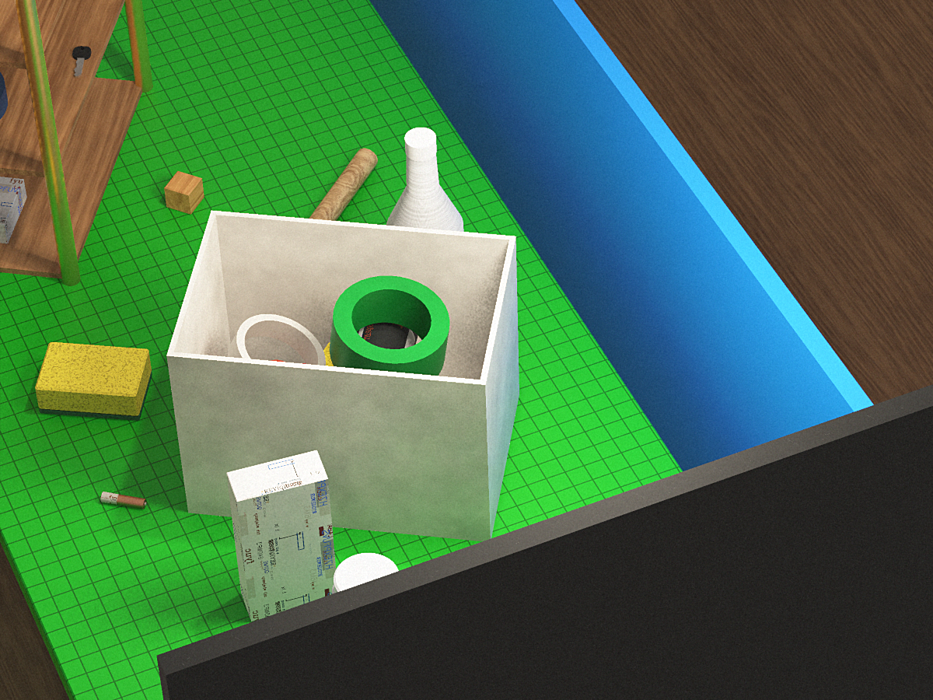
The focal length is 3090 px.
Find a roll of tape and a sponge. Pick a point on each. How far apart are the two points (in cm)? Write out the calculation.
Roll of tape: at (393, 308), depth ≈ 297.3 cm
Sponge: at (93, 381), depth ≈ 311.1 cm
Gap in the image plane ≈ 31.3 cm
Depth gap = 311.1 − 297.3 = 13.8 cm
Straight-line distance = √(gap in the image plane² + depth gap²) = √(31.3² + 13.8²) = 34.2 cm
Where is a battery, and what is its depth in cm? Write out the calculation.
Position in the image: (124, 500)
Edge pixels: (101, 496), (145, 504)
Apparent size = √((145 − 101)² + (504 − 496)²) = 45 px
True size ≈ 4.5 cm
Distance = focal length × true size / apparent size = 3090 × 4.5 / 45 = 309.0 cm
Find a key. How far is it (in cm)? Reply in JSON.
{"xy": [80, 57], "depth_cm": 328.4}
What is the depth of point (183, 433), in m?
2.95
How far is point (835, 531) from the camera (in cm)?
242.9
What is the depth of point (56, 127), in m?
3.21
